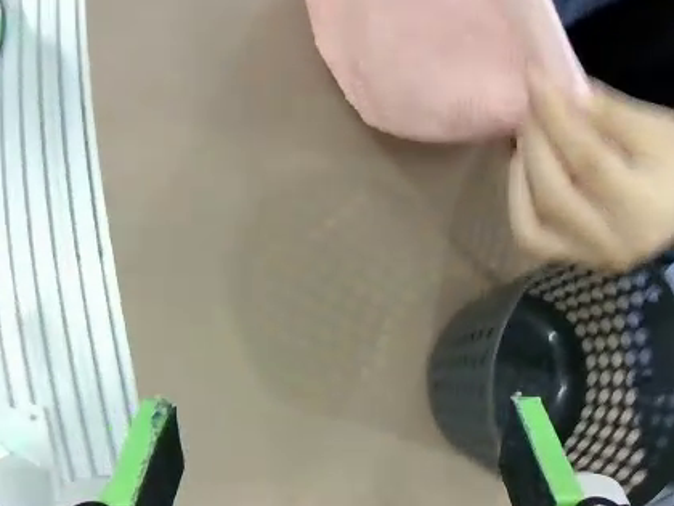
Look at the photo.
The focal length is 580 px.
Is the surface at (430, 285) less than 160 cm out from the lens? yes
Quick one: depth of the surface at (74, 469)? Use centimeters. ~64.3 cm
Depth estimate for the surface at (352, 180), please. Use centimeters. ~64.7 cm
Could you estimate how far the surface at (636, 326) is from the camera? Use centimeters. ~55.7 cm
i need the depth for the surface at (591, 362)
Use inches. ~24.6 in
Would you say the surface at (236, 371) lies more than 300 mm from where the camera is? yes
